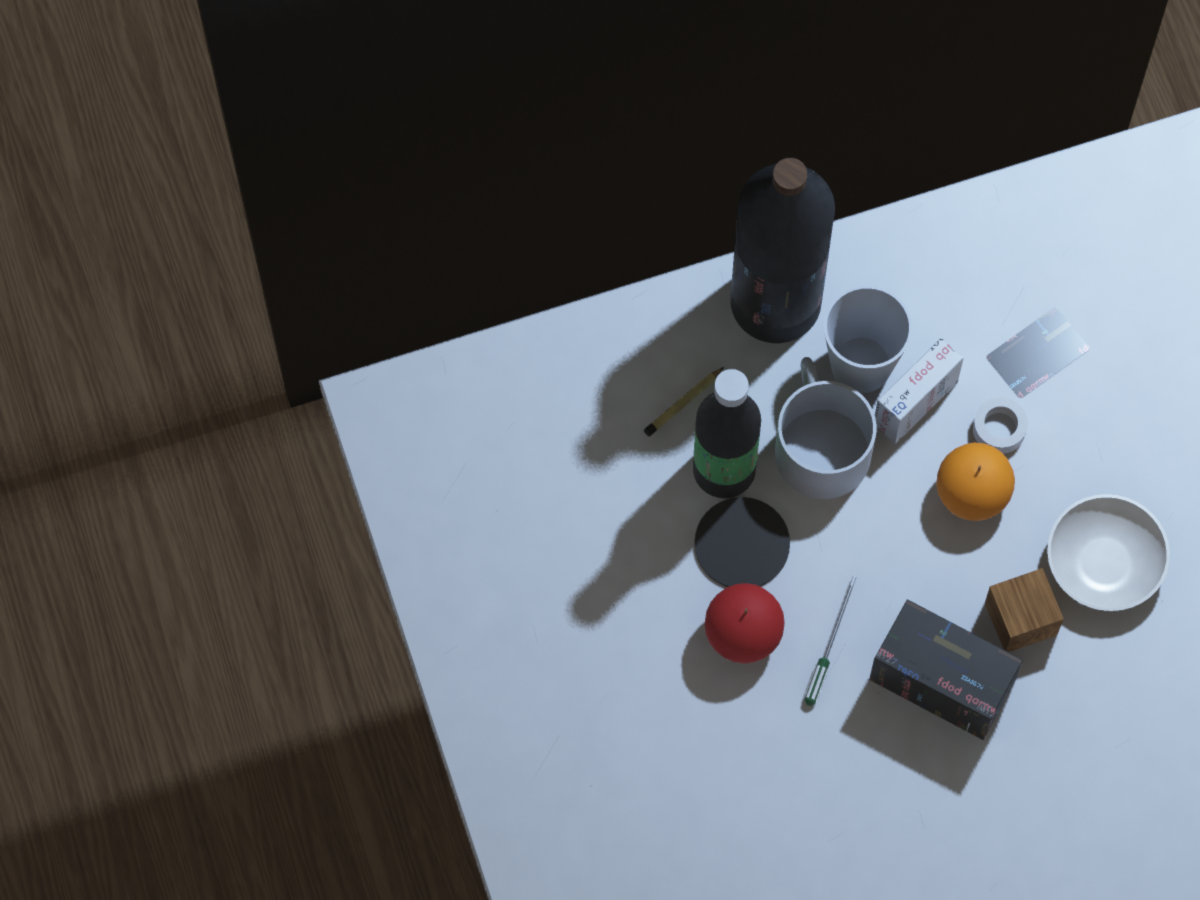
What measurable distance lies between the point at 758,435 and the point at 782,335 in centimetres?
17.8

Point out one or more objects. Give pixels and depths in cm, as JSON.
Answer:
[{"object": "block", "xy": [1024, 610], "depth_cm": 361.2}, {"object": "bottle", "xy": [727, 437], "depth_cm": 355.8}]

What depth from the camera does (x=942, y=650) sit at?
3578 mm

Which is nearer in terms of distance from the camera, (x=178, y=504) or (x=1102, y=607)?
(x=1102, y=607)

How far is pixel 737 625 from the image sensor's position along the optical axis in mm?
3593

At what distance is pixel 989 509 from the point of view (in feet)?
11.97

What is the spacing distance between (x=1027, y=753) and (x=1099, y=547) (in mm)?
212

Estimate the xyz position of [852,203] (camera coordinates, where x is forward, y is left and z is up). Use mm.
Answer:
(4504, -291, 284)

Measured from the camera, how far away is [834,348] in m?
3.64

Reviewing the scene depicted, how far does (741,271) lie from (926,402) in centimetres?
22.1

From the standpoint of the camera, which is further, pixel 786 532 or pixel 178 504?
pixel 178 504

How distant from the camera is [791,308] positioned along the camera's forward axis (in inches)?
144.50

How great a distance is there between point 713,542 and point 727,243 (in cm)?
87.1

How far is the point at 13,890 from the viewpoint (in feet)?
14.24

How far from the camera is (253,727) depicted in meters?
4.40

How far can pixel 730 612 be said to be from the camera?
359.7 centimetres

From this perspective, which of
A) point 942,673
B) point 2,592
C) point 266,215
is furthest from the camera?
point 2,592

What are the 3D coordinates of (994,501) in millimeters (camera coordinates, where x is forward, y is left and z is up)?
(3645, -367, -48)
